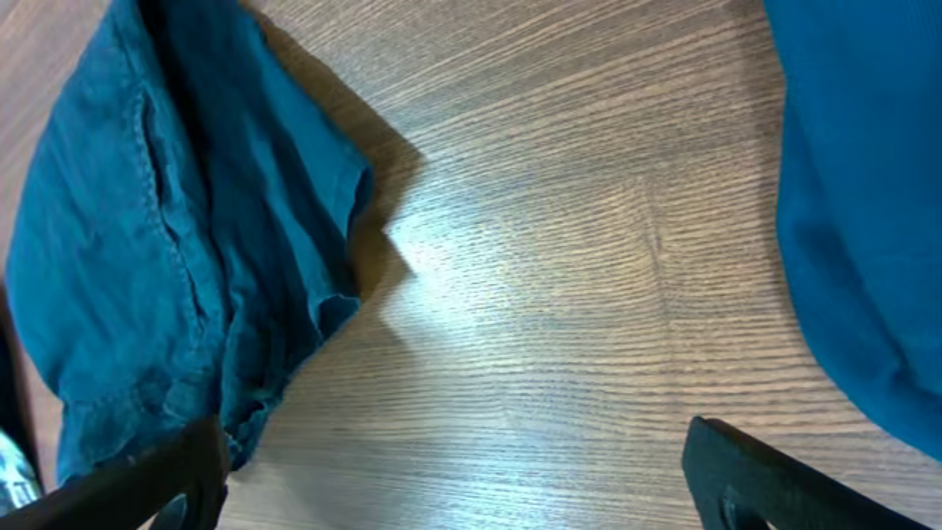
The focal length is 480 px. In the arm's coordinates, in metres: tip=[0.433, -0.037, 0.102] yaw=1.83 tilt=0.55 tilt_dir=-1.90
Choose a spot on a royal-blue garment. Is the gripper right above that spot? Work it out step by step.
Royal-blue garment: pixel (869, 221)
Where the gripper would land: (593, 317)
Gap right in the picture ≈ 0.080 m
Gap up in the picture ≈ 0.042 m
Picture right, in the arm's axes = (cos(yaw), sin(yaw)) = (cos(1.83), sin(1.83)) = (-0.256, 0.967)
Picture up, in the arm's axes = (-sin(yaw), cos(yaw)) = (-0.967, -0.256)
Move = gap right × picture right + gap up × picture up = 0.080 × (-0.256, 0.967) + 0.042 × (-0.967, -0.256) = (-0.061, 0.067) m
Target = tip + move = (0.433, -0.037) + (-0.061, 0.067) = (0.372, 0.030) m
Distance to move = √((-0.061)² + 0.067²) = 0.091 m
Lined up (within 0.02 m)? 0.091 ≥ 0.02, so no
